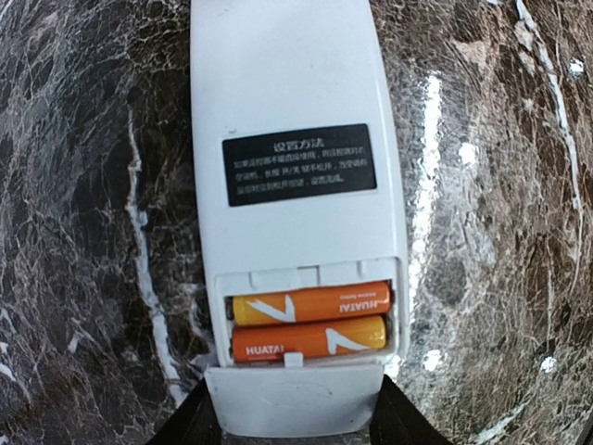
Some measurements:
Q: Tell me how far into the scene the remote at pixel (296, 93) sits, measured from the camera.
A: The remote at pixel (296, 93) sits about 7.5 centimetres away.
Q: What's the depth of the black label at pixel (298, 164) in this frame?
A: 7.6 centimetres, roughly.
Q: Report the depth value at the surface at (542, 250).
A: The depth is 9.5 centimetres.
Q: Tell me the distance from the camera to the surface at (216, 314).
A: Roughly 8.1 centimetres.
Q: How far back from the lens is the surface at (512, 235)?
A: Somewhere near 9.5 centimetres.
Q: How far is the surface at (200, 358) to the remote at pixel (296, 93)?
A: About 8.6 centimetres, straight-line.
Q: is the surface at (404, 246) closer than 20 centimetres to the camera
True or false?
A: True.
